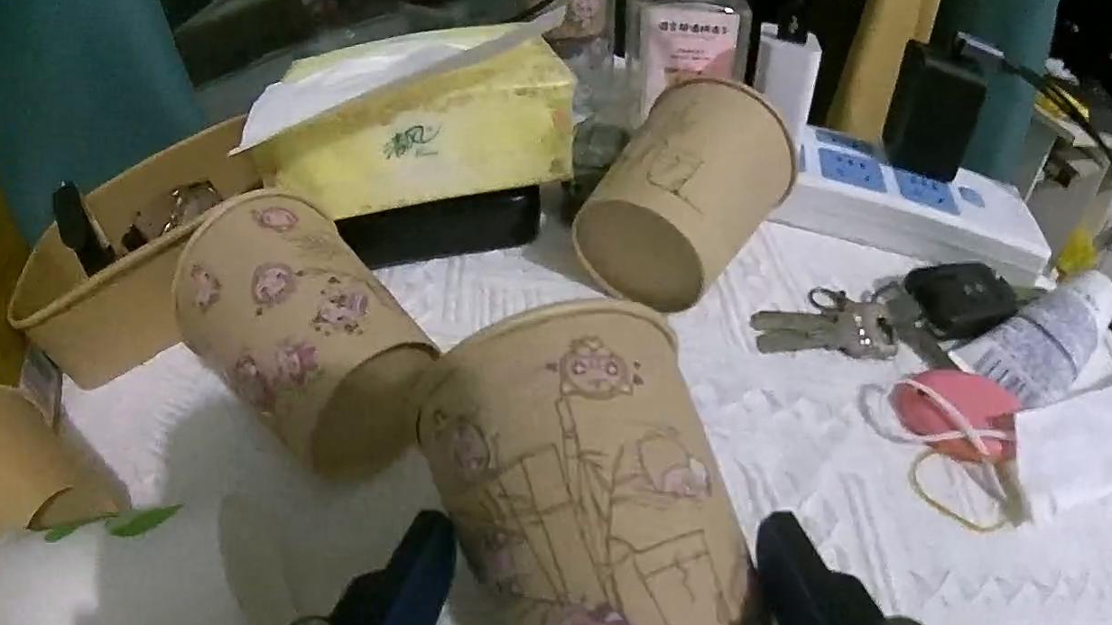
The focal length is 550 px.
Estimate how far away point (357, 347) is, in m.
0.149
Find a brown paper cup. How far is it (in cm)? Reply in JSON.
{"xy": [561, 435], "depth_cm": 9.9}
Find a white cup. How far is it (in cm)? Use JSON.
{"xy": [165, 573], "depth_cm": 14.1}
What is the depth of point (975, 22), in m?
0.512
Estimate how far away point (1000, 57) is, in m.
0.205
